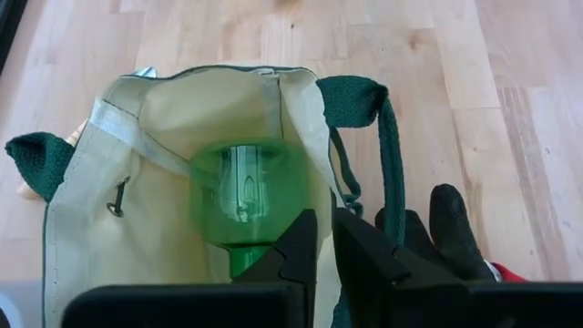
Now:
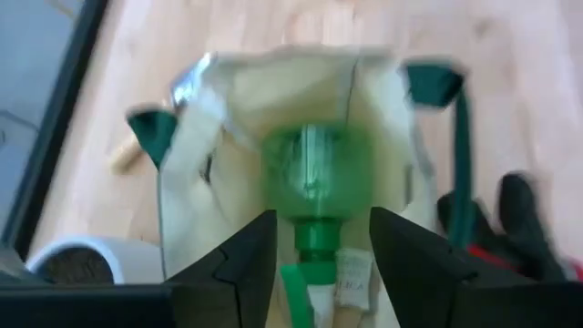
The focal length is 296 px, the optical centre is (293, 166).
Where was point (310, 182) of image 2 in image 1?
[242, 204]
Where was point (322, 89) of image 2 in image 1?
[250, 105]
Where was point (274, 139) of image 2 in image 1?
[204, 159]
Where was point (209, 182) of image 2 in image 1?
[119, 214]
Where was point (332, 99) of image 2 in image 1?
[263, 115]
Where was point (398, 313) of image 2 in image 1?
on the gripper
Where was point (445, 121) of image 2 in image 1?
hidden
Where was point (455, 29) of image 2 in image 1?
[390, 41]
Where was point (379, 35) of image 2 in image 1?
[318, 46]
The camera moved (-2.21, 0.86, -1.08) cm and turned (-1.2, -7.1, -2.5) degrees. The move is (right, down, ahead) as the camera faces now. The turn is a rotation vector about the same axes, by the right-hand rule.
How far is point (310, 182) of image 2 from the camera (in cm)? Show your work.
Same point in image 1: (242, 204)
Lens distortion: small
With the camera's turn undone = (242, 204) rotated by (1.2, 7.1, 2.5) degrees = (278, 196)
Shift in x = 278 - 310 = -32 px
Pixels from centre = 278 - 293 = -15 px
Depth = (focal length * move right - pixels from centre * move ahead) / shift = (296 * (-2.21) - (-15) * (-1.08)) / (-32) = (-654.16 - 16.2) / (-32) = -670.36 / (-32) = 20.9 cm
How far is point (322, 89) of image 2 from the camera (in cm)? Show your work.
Same point in image 1: (250, 105)
Lens distortion: small
With the camera's turn undone = (250, 105) rotated by (1.2, 7.1, 2.5) degrees = (290, 98)
Shift in x = 290 - 322 = -32 px
Pixels from centre = 290 - 293 = -3 px
Depth = (focal length * move right - pixels from centre * move ahead) / shift = (296 * (-2.21) - (-3) * (-1.08)) / (-32) = (-654.16 - 3.24) / (-32) = -657.4 / (-32) = 20.5 cm
